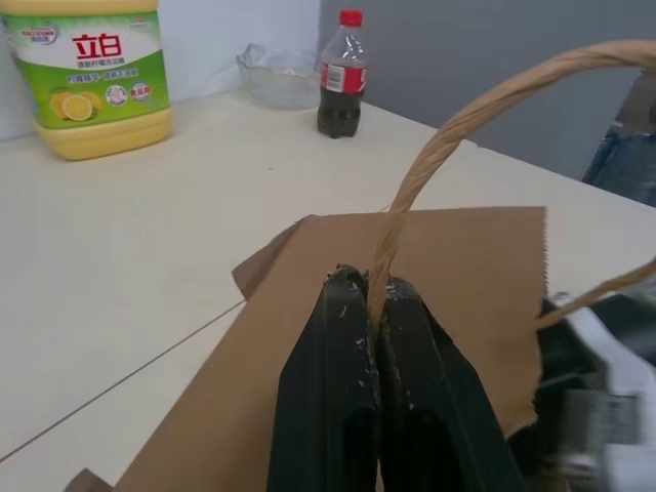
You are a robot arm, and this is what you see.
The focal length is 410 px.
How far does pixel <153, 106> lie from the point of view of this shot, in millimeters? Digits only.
474

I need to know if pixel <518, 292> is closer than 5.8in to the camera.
yes

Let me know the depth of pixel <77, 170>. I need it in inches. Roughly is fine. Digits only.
17

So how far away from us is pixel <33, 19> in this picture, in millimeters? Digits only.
363

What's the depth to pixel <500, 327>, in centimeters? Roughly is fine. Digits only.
11

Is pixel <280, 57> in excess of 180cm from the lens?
no

